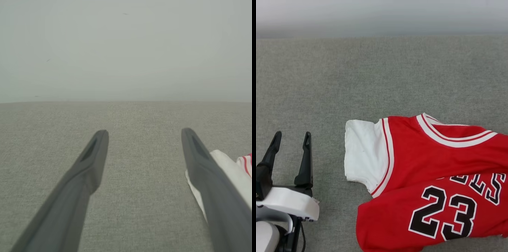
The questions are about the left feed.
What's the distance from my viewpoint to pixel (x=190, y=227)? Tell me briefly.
The camera is 17.6 cm from pixel (x=190, y=227).
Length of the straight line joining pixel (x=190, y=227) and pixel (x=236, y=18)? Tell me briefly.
Around 50.8 cm.
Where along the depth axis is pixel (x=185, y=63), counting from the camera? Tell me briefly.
It's roughly 50.6 cm from the lens.
